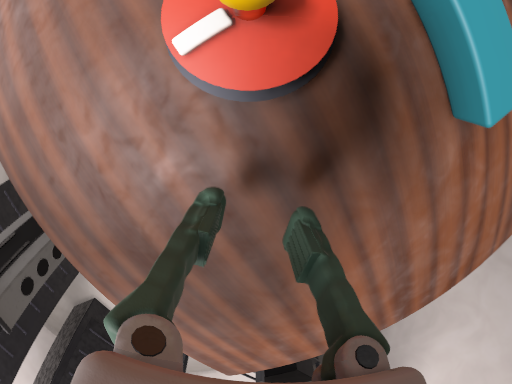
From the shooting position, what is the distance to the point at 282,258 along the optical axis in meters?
0.208

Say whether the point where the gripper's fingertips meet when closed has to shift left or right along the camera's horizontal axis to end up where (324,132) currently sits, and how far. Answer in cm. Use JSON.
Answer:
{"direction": "right", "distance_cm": 5.1}

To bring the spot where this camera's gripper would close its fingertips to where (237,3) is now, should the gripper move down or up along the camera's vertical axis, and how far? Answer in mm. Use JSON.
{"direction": "up", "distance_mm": 85}

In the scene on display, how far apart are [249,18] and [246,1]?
0.117 feet

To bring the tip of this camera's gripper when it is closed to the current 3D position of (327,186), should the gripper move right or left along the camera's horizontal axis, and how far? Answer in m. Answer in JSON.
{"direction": "right", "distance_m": 0.058}

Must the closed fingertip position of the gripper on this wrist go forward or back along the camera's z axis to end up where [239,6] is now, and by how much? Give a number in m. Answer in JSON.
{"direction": "back", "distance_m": 0.070}

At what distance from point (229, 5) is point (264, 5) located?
0.53 inches

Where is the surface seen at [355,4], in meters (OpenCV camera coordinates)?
(0.074, -0.139, 0.114)

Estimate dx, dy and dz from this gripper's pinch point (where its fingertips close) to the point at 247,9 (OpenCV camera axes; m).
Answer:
(-0.003, -0.087, -0.068)

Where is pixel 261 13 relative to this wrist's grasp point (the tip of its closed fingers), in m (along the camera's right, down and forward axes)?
(0.003, -0.105, -0.048)

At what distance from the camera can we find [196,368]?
197.9 centimetres

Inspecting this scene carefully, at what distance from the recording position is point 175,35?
9.4 cm

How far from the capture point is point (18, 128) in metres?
0.142

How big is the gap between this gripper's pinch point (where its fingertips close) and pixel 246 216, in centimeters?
5.4

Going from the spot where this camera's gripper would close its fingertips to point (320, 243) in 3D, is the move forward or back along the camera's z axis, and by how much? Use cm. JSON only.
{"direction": "back", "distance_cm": 2.6}

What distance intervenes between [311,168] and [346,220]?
0.062 meters

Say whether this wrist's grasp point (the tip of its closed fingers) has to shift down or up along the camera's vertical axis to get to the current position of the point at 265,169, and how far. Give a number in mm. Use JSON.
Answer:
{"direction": "up", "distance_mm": 34}

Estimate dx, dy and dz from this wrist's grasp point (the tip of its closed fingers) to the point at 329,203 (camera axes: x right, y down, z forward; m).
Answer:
(0.062, -0.007, 0.048)

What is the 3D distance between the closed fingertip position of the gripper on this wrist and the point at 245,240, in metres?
0.070

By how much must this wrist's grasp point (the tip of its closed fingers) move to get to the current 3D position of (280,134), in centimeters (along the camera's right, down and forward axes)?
(1.8, -5.8, 2.4)
